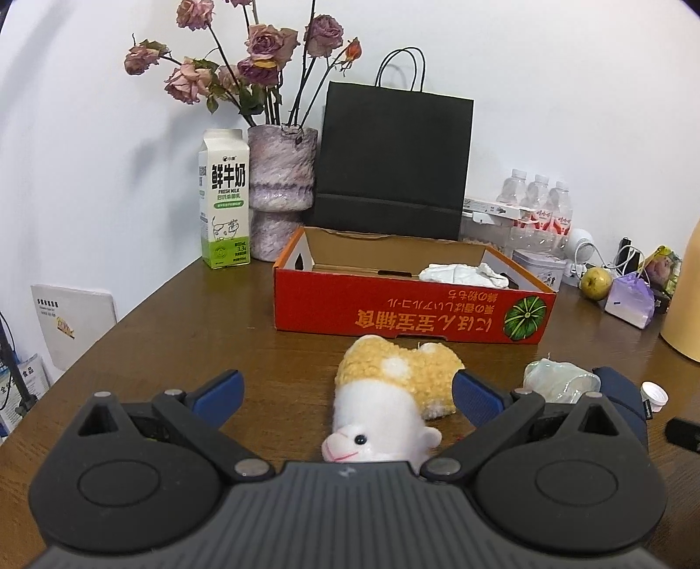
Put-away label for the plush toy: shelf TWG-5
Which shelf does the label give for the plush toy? The label gives shelf TWG-5 for the plush toy.
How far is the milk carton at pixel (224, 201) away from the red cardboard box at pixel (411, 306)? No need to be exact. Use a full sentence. distance from the milk carton at pixel (224, 201) to the red cardboard box at pixel (411, 306) is roughly 344 mm
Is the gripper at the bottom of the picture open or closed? It is open.
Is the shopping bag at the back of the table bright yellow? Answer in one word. No
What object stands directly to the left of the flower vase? A milk carton.
